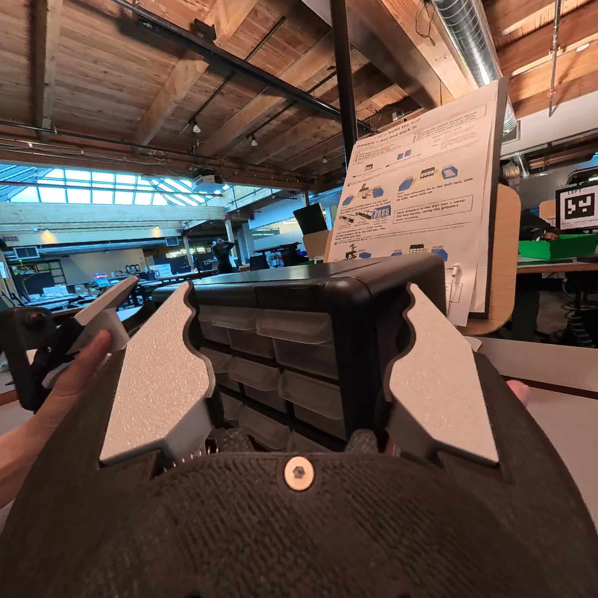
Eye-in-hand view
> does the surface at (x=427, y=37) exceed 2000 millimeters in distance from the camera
yes
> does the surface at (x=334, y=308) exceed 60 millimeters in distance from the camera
yes
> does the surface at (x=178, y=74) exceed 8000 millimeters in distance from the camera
no
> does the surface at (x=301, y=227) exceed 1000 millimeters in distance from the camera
yes
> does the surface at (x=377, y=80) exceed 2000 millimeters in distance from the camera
yes
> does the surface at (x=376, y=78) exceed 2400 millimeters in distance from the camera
yes
